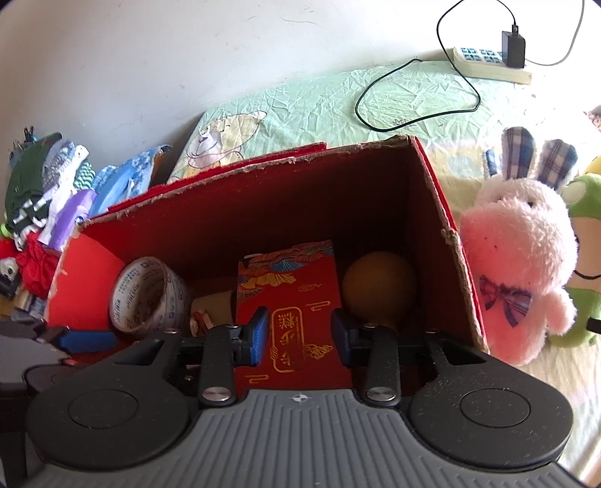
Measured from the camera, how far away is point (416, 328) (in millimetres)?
171

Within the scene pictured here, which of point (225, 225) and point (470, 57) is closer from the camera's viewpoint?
point (225, 225)

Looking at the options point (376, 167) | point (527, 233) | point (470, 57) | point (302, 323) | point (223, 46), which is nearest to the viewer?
point (527, 233)

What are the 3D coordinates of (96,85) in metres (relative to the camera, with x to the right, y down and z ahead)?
(-0.446, -0.345, 0.412)

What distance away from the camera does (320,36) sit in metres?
0.39

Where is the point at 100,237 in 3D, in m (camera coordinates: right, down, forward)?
(-0.177, -0.006, 0.201)

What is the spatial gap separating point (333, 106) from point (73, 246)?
0.38m

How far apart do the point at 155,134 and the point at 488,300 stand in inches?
26.37

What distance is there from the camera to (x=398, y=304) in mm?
166

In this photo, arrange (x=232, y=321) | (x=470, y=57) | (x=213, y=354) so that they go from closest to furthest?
(x=213, y=354)
(x=232, y=321)
(x=470, y=57)

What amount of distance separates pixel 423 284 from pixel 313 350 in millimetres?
78

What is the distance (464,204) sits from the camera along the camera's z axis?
9.19 inches

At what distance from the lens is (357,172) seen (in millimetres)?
151

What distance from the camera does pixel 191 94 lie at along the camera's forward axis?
47.6 centimetres

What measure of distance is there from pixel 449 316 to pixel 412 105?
13.25 inches

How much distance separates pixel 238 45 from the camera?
0.40 metres

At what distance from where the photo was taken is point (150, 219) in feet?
0.60

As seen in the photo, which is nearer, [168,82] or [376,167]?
[376,167]

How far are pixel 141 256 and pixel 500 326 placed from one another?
28.4 centimetres

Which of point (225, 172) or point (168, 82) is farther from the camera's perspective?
point (168, 82)

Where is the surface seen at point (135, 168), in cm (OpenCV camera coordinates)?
(-32.5, -14.7, 46.9)

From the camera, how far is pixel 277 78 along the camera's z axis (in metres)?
0.46

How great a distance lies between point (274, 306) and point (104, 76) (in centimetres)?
60.1
